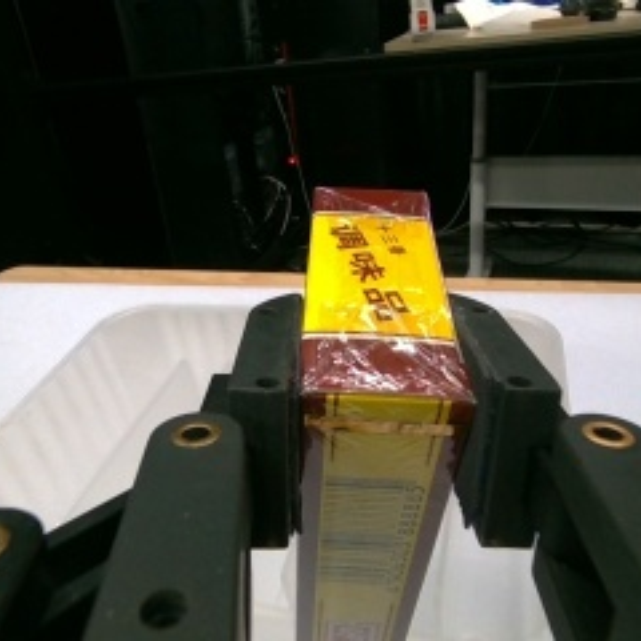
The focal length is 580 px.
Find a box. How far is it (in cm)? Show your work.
Position in the image: (385, 391)
Edge pixels: (305, 414), (470, 416)
Size in the image = √((470 - 305)² + (416 - 414)²) = 165 px
Physical size ≈ 2.2 cm
Distance from the camera = focal length · physical size / size in the image = 580 · 2.2 / 165 = 7.7 cm
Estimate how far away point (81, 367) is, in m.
0.298
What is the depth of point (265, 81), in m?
1.193
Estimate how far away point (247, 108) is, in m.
1.918
